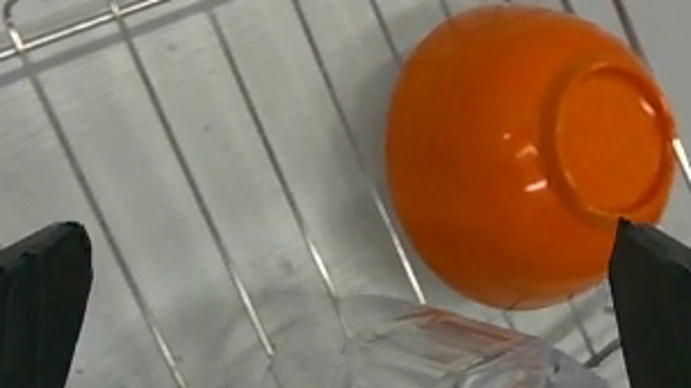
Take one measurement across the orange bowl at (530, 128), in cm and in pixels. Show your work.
Physical size ≈ 10.3 cm
Opposite edges: (420, 252), (626, 46)
Size in pixels = √((626 - 420)² + (252 - 46)²) = 291 px
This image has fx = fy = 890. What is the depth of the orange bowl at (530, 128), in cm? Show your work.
Depth = focal length · physical size / size in pixels = 890 · 10.3 / 291 = 31.5 cm
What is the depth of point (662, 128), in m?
0.31
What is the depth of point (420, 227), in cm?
31.1
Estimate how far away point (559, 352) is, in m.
0.24
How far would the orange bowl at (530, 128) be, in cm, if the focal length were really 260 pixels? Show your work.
Depth = focal length · physical size / size in pixels = 260 · 10.3 / 291 = 9.2 cm
